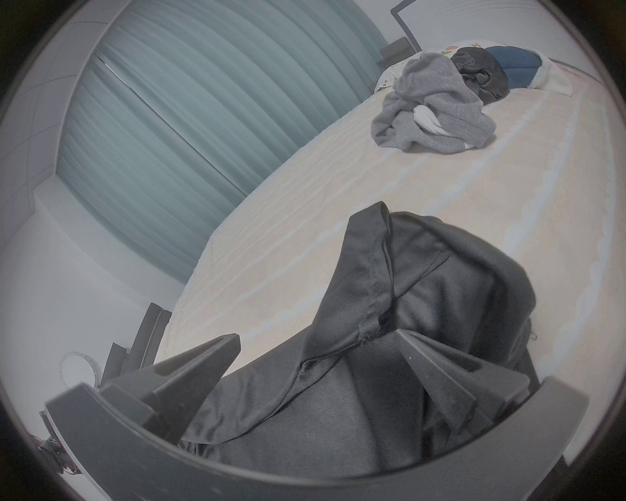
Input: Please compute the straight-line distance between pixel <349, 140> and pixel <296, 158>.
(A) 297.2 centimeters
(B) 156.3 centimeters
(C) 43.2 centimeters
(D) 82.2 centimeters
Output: C
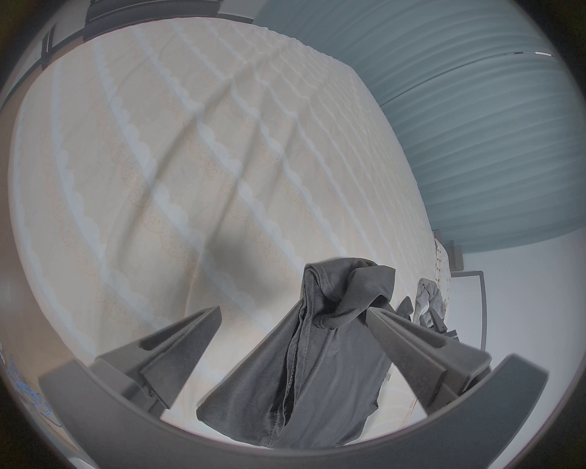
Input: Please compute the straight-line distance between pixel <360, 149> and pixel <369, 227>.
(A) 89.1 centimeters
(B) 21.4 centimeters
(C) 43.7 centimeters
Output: B
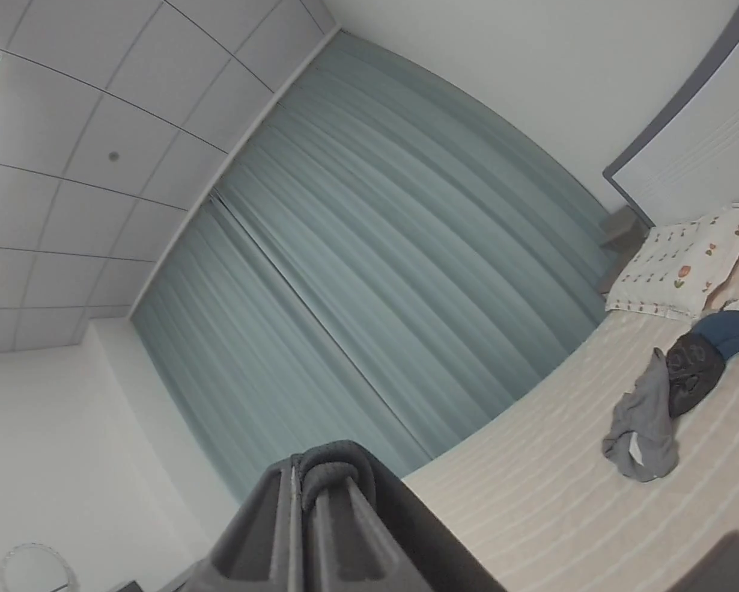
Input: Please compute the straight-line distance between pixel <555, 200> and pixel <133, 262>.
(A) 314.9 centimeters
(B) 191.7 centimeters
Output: A
